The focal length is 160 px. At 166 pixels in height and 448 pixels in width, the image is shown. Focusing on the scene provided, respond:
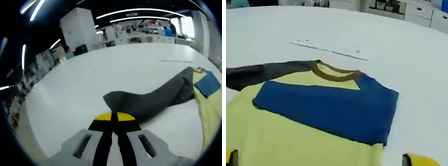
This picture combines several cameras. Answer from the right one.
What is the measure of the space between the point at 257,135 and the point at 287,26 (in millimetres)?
619

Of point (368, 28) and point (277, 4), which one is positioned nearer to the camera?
point (368, 28)

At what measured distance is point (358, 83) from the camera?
385 mm

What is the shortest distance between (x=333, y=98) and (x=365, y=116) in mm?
80

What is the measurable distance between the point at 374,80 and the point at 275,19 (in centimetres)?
73.8

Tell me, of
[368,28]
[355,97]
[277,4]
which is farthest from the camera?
[277,4]

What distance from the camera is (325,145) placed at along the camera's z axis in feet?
0.836

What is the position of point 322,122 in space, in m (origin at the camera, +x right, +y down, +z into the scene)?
(-0.026, 0.075, 0.290)

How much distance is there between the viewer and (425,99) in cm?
35.4

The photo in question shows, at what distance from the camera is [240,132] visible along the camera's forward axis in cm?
25.3

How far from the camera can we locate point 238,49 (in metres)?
0.533

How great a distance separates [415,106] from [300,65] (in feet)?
1.066

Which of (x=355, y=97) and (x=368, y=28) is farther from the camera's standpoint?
(x=368, y=28)

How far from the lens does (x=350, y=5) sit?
6.975 feet

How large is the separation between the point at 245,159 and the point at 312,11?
3.190ft

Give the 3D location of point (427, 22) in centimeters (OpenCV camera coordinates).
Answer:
(126.8, -82.0, 178.8)

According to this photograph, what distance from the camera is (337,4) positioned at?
2152mm

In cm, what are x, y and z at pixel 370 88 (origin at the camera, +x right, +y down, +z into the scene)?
(8.0, 1.4, 36.8)

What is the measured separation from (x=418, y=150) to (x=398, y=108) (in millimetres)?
108

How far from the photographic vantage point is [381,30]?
0.714 meters

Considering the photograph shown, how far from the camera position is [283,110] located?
305mm

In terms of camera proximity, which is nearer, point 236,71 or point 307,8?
point 236,71

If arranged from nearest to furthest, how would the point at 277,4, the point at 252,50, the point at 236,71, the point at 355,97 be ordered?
the point at 355,97 < the point at 236,71 < the point at 252,50 < the point at 277,4
